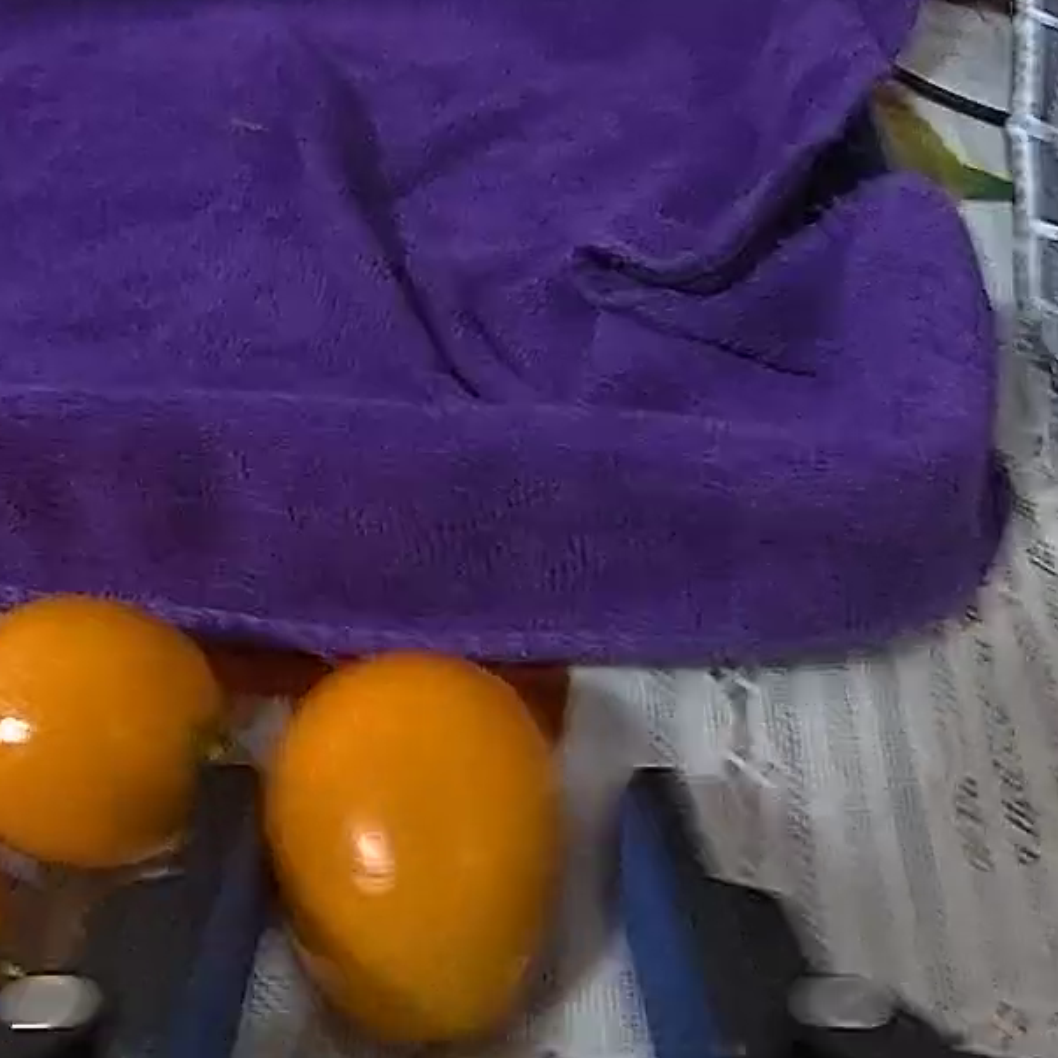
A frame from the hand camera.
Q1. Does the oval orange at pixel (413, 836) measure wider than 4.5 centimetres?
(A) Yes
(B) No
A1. B

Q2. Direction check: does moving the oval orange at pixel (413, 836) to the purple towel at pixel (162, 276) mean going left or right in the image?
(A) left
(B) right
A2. A

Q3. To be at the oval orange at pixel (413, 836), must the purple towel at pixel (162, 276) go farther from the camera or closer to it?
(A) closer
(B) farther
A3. A

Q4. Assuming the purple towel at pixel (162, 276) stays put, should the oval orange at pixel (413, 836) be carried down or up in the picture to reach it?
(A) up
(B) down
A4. A

